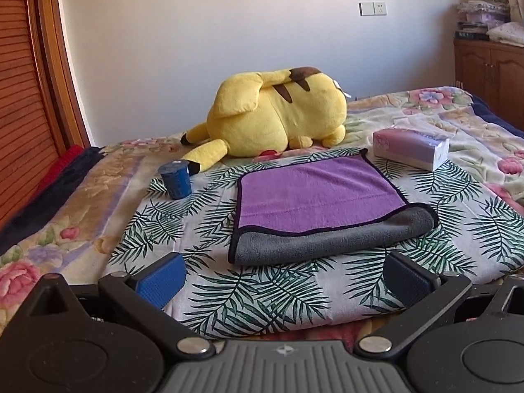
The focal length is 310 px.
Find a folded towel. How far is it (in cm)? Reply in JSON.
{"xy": [317, 207], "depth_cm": 51.8}
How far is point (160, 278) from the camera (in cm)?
11.1
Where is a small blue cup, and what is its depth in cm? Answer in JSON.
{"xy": [176, 180], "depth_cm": 59.9}
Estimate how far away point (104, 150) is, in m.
0.933
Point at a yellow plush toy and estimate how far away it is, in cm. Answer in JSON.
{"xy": [276, 121], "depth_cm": 80.0}
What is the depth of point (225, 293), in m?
0.368
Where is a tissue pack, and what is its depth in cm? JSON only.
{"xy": [410, 143], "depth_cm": 60.2}
